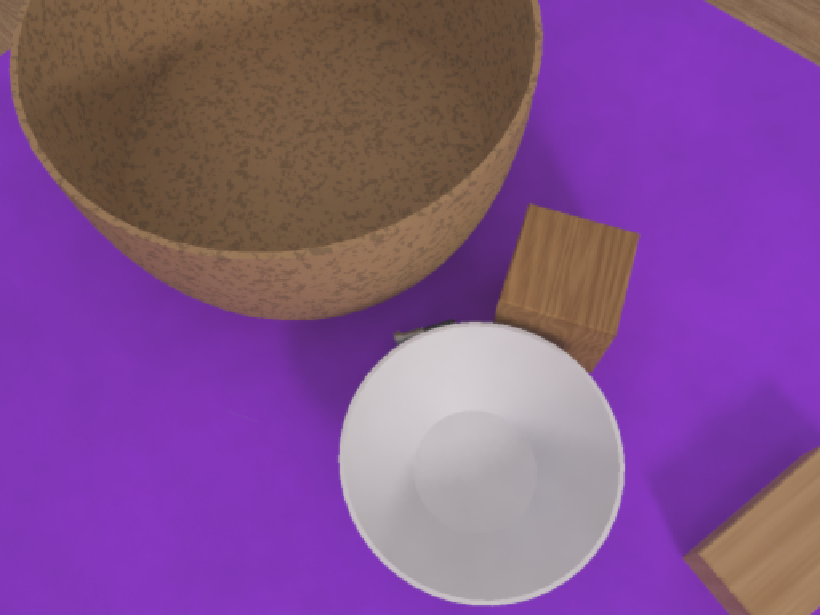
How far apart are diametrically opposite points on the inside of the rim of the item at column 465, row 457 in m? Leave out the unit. 0.108
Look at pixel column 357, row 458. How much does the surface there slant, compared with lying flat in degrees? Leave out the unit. 51
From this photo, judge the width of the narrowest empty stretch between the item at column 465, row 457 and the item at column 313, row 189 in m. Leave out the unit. 0.024
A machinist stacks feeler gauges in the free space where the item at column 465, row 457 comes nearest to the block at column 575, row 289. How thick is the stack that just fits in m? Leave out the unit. 0.005
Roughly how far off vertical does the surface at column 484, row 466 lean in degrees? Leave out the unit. 90
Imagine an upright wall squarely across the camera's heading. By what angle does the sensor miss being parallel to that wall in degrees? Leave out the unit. 66
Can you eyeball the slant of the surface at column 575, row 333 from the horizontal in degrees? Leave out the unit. 90
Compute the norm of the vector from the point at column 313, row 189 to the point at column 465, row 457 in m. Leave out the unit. 0.155
